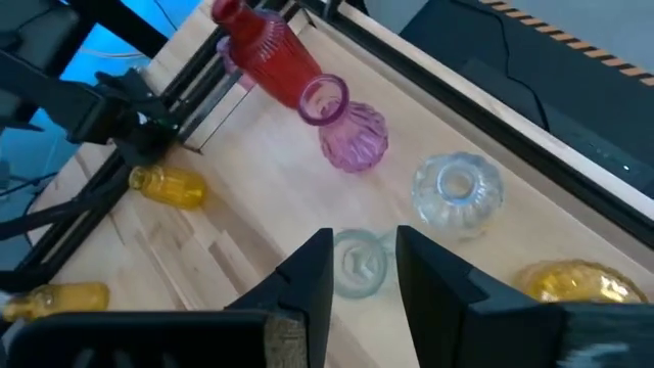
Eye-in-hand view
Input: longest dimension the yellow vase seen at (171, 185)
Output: 11.6 centimeters
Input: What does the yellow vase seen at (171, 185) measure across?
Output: 5.5 centimeters
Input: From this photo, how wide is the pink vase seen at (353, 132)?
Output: 4.7 centimeters
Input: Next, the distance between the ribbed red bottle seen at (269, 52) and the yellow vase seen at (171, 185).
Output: 31.7 centimeters
